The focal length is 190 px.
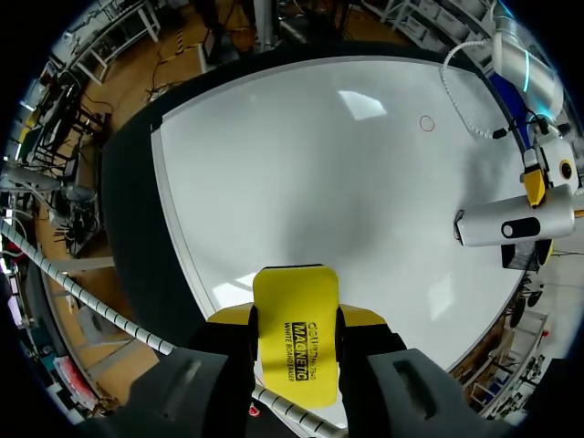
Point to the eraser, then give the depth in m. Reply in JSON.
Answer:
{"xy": [294, 338], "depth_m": 0.089}

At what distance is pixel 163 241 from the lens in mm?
188

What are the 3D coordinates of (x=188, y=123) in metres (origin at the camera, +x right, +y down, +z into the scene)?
(-0.143, -0.131, 0.199)

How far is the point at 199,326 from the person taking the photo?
0.601 ft

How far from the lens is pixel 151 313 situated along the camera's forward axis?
18.0 cm

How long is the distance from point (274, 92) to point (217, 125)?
0.084m

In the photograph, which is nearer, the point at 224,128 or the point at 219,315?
the point at 219,315

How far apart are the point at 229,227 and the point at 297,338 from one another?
5.41 inches

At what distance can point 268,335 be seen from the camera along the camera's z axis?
90mm

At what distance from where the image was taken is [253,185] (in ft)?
0.647

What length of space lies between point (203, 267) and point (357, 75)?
0.334m

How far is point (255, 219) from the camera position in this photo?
0.195m

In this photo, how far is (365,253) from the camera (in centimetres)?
19.8

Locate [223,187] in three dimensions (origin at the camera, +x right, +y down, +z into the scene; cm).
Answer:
(-8.0, -3.9, 19.5)

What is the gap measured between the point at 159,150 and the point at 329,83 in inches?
9.79

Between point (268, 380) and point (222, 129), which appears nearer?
point (268, 380)

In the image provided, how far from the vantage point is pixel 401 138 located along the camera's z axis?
0.211m
